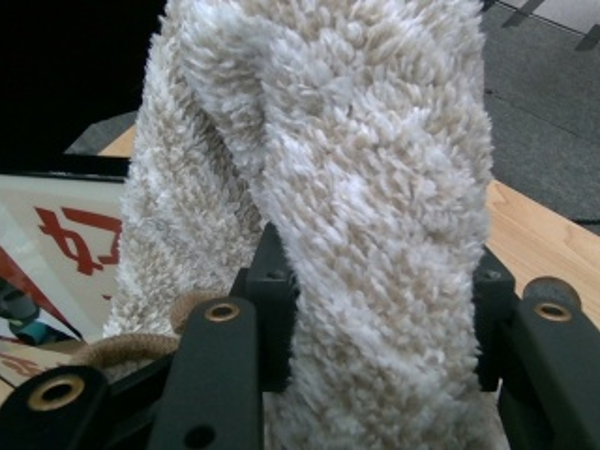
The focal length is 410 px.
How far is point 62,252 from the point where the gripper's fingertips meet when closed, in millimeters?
145

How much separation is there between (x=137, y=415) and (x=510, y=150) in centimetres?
128.6

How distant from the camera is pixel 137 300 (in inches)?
4.78

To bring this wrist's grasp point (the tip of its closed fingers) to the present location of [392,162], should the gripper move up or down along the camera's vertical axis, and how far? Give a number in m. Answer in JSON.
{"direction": "up", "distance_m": 0.018}

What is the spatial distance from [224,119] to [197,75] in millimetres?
10

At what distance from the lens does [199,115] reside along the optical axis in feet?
0.317

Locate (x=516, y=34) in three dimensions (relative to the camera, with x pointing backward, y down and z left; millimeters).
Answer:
(-1368, -668, -759)

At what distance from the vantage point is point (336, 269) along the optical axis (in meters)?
0.073

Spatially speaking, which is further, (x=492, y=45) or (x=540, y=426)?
(x=492, y=45)

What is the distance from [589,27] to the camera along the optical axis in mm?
1305

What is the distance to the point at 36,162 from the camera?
15.9cm

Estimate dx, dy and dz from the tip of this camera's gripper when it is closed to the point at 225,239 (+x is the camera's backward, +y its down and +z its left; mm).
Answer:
(-3, -3, 37)

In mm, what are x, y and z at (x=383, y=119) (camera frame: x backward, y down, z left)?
(-72, -19, -15)

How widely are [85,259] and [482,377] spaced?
0.172 meters

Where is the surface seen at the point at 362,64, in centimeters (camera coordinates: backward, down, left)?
(-7.2, -2.9, -1.1)

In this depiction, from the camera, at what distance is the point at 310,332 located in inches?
2.95

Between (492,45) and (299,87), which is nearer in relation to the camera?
(299,87)

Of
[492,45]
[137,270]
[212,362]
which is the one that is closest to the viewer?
[212,362]

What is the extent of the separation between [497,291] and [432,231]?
17mm

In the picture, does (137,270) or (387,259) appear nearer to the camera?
(387,259)

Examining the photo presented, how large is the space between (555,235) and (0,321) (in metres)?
0.452

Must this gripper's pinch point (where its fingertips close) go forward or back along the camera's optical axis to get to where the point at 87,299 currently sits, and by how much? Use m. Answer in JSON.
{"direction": "forward", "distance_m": 0.103}

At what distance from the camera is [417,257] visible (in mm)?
71

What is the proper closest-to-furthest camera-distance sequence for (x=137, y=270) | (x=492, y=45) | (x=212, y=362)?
(x=212, y=362)
(x=137, y=270)
(x=492, y=45)

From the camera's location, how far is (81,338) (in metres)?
0.252

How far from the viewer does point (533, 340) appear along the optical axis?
63mm

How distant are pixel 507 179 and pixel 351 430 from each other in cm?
120.1
